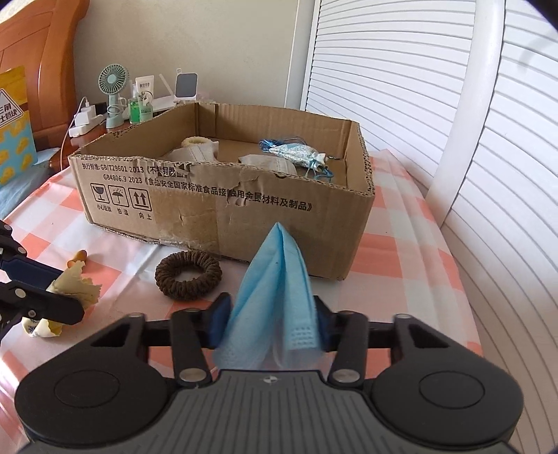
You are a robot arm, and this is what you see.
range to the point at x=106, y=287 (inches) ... 6.7
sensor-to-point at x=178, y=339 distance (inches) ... 3.0
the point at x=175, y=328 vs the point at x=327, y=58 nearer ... point at x=175, y=328
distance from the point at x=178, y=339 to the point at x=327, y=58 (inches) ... 34.6
